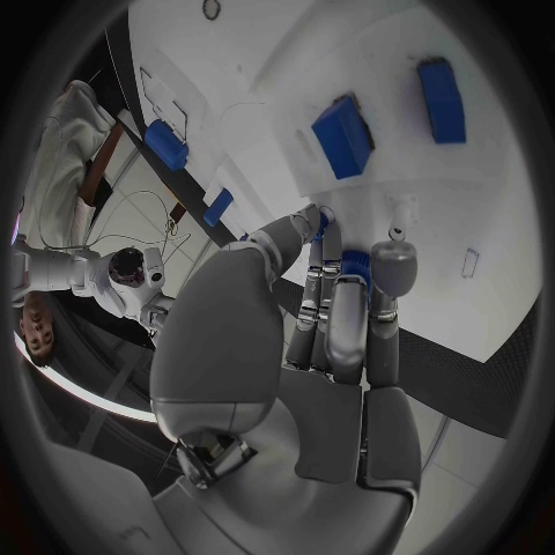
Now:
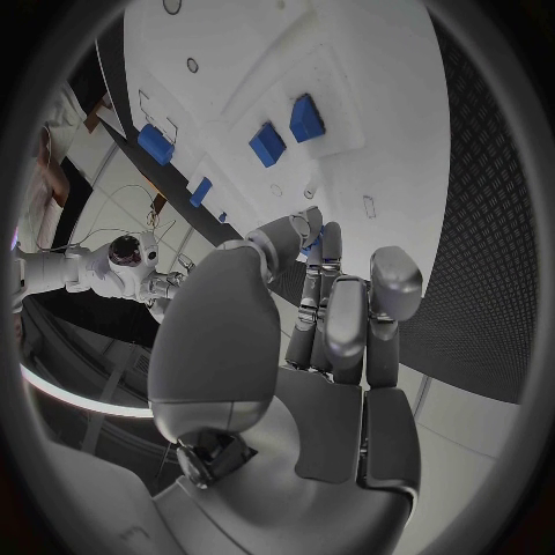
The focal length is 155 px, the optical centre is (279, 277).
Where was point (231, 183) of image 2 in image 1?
[260, 199]
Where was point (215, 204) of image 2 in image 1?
[237, 222]
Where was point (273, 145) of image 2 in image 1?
[357, 140]
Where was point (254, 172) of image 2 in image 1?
[298, 187]
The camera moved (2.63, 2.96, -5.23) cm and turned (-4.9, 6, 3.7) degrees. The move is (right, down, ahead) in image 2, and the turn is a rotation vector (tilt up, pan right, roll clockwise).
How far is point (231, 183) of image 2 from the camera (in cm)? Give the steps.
Same point in image 1: (260, 199)
Lens distortion: too large to triangulate
Depth by eye: about 19.4 cm
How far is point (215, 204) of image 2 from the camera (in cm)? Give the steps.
Same point in image 1: (237, 222)
Lens distortion: too large to triangulate
Depth by eye: about 25.8 cm
